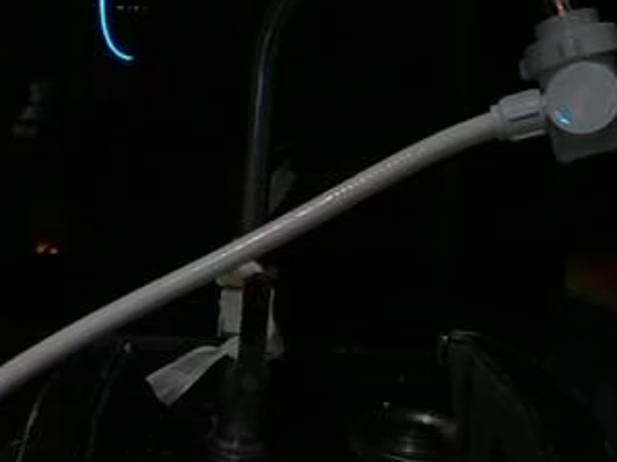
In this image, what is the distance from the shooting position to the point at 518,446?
0.283 ft

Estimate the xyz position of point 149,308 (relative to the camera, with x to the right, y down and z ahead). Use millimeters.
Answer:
(-70, 34, 365)

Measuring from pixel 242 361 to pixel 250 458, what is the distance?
3.01 inches

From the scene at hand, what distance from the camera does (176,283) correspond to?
1.206ft

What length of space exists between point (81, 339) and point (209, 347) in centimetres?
12.0

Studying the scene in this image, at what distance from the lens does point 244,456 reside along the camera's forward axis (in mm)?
485

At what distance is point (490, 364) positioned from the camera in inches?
3.79

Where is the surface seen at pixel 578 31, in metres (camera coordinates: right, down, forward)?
(0.119, -0.088, 0.379)

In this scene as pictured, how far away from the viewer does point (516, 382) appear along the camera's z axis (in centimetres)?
9.2

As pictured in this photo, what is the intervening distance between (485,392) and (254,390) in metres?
0.359

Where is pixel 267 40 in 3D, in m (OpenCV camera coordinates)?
(-0.022, -0.103, 0.446)

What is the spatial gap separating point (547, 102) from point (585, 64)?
22 millimetres

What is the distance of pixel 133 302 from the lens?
1.181 ft

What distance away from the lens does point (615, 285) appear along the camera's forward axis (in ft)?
1.610

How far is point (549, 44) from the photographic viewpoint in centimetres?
38.2

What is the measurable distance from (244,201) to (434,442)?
0.613ft

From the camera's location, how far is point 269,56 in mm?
448
